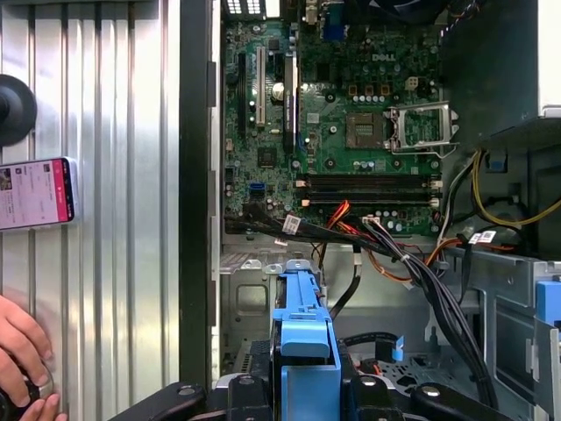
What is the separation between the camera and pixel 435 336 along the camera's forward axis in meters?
0.348

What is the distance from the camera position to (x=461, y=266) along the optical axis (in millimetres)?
344

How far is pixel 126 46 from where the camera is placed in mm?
409

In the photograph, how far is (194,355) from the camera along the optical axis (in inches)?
9.22

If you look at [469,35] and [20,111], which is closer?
[469,35]

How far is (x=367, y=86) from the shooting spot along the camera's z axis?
1.282 ft

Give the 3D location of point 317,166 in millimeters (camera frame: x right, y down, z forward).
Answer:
(44, -54, 392)

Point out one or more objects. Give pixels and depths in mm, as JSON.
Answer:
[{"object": "phone", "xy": [35, 194], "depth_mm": 400}]

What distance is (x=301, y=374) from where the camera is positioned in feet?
0.390

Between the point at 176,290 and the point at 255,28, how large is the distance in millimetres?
314

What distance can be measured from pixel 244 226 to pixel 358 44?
243 millimetres

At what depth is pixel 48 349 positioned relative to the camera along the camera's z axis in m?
0.403

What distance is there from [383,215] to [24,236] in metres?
0.422

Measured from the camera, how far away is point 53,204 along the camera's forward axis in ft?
1.308

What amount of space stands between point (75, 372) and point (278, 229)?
0.308 meters

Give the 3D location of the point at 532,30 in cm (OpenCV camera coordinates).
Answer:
(19.2, -13.9, 26.1)

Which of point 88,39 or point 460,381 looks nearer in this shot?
point 460,381

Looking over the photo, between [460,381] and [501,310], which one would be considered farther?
[460,381]
